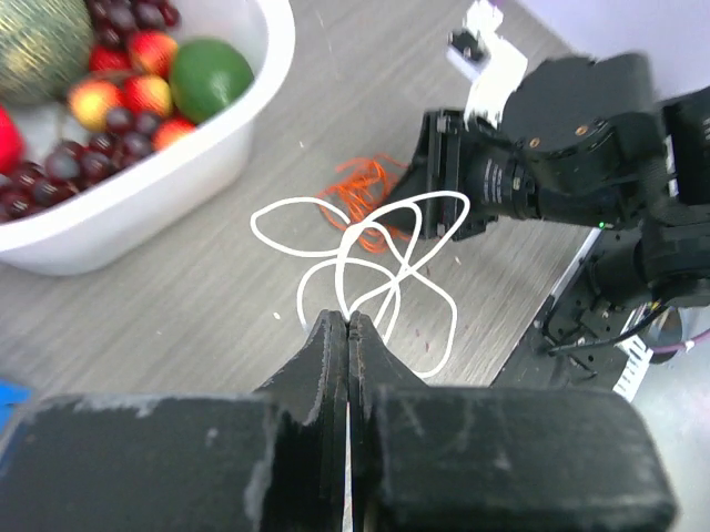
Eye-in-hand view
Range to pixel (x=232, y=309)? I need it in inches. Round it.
15 in or so.
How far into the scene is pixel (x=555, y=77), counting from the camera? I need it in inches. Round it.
It's roughly 9 in from the lens.
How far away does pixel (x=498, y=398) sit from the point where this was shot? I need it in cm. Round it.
About 3 cm.
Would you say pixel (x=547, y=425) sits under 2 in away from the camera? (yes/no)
Yes.
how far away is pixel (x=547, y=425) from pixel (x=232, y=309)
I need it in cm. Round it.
Straight line: 36 cm.
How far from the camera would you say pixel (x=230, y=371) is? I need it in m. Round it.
It's about 0.36 m away.
